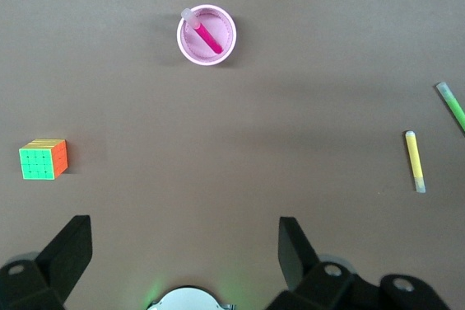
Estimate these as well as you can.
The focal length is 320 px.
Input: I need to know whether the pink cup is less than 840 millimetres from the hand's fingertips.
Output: yep
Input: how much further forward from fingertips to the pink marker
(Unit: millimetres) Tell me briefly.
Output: Still 317 millimetres.
